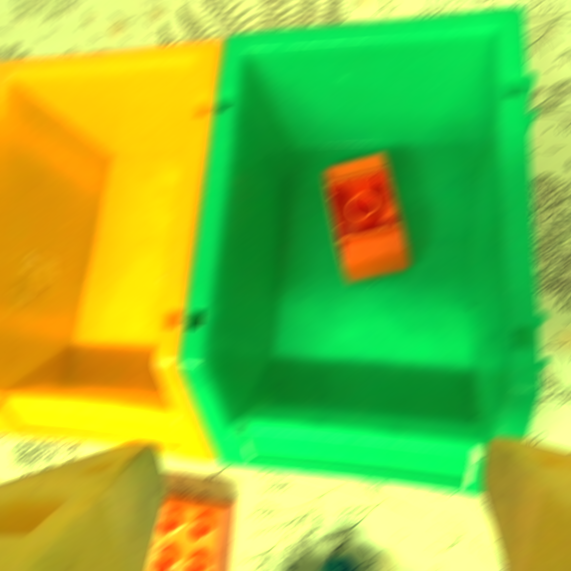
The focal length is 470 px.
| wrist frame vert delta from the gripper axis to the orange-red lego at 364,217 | 0.3 in up. |
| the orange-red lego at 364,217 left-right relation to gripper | Right. |
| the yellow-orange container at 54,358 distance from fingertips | 8.4 in. |
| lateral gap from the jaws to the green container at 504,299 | 2.4 in right. |
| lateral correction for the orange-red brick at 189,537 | 2.3 in left. |
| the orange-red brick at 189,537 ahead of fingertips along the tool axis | 2.9 in. |
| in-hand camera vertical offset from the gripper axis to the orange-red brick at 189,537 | 4.8 in down. |
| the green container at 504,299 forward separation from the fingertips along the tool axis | 2.6 in. |
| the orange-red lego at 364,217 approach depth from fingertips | 5.6 in. |
